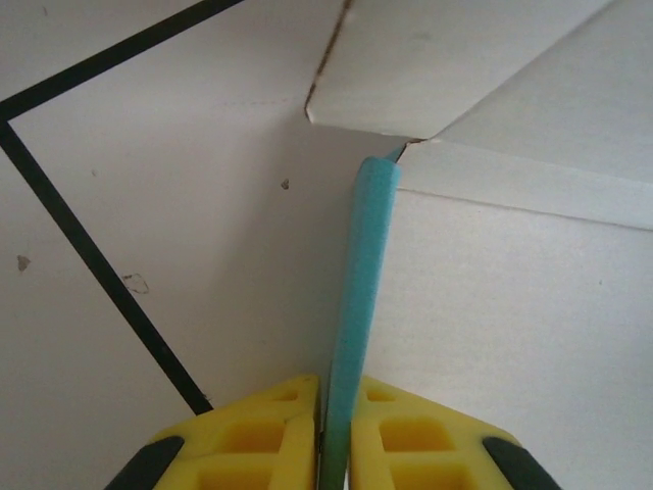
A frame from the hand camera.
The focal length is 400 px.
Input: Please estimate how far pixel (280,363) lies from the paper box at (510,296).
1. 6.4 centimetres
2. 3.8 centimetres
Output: 1.
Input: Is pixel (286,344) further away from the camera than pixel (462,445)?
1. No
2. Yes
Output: 2.
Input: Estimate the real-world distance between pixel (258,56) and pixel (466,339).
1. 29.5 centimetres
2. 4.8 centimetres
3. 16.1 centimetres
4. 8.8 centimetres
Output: 4.
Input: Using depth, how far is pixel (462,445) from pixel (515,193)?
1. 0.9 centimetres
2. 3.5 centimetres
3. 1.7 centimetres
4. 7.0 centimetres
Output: 4.
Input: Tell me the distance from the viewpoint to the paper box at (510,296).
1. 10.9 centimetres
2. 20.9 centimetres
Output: 1.
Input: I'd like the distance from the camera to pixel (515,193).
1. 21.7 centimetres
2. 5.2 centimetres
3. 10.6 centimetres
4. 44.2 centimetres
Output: 3.
